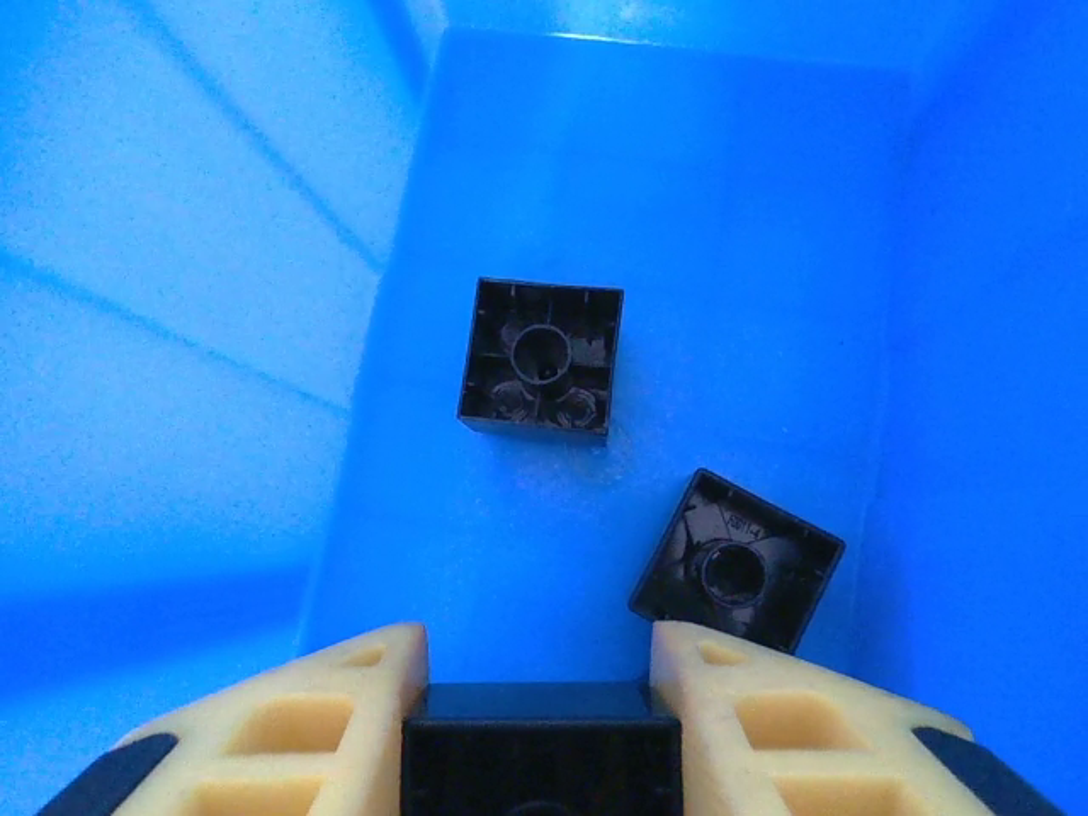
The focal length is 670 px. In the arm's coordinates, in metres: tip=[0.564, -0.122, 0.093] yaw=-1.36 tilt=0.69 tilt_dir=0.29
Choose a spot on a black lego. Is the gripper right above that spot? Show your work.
Black lego: pixel (541, 740)
Where the gripper would land: (539, 662)
Offset right in the image: about 0.001 m
Offset up in the image: about -0.005 m
Image right, in the arm's axes = (cos(yaw), sin(yaw)) = (cos(-1.36), sin(-1.36)) = (0.209, -0.978)
Image up, in the arm's axes = (-sin(yaw), cos(yaw)) = (0.978, 0.209)
Move = offset right * image right + offset up * image up = 0.001 * (0.209, -0.978) + (-0.005) * (0.978, 0.209) = (-0.005, -0.002) m
New position = tip + move = (0.564, -0.122) + (-0.005, -0.002) = (0.559, -0.124) m
Length of the move = sqrt((-0.005)^2 + (-0.002)^2) = 0.005 m
Lined up (within 0.02 m)? 0.005 < 0.02, so yes
